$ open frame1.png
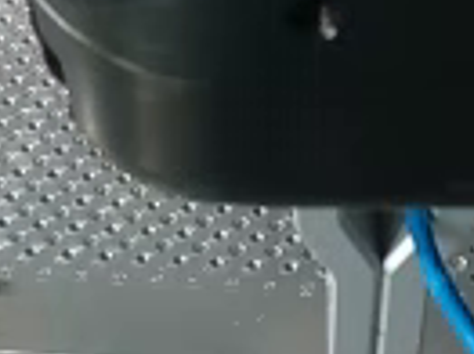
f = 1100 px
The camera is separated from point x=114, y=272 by 58.4 cm.
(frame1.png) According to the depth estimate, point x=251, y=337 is 55.0 cm from the camera.
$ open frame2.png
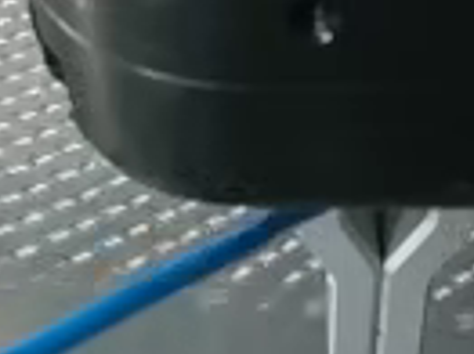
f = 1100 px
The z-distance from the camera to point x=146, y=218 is 43.2 cm.
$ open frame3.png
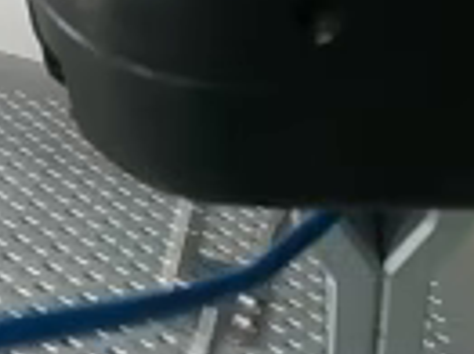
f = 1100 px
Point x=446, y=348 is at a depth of 55.4 cm.
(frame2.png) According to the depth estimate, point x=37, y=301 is 38.3 cm from the camera.
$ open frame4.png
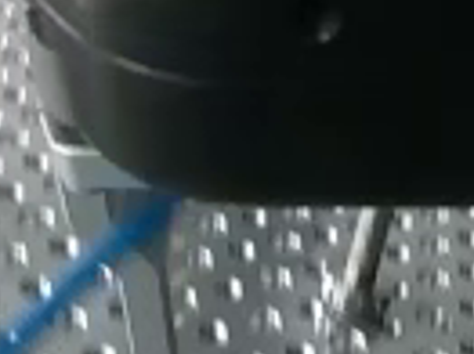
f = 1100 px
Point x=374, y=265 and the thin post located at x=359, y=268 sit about 0.4 cm from each other.
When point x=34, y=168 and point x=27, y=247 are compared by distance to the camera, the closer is point x=27, y=247.
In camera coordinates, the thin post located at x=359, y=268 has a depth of 25.8 cm.
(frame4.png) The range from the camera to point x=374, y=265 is 26.0 cm.
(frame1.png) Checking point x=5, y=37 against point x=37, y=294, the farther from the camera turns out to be point x=5, y=37.
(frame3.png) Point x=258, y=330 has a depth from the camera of 52.9 cm.
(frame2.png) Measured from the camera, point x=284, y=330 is 39.1 cm away.
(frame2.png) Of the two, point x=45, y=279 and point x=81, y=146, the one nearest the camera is point x=45, y=279.
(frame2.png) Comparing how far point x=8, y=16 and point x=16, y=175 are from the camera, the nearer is point x=16, y=175.
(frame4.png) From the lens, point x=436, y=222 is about 31.4 cm away.
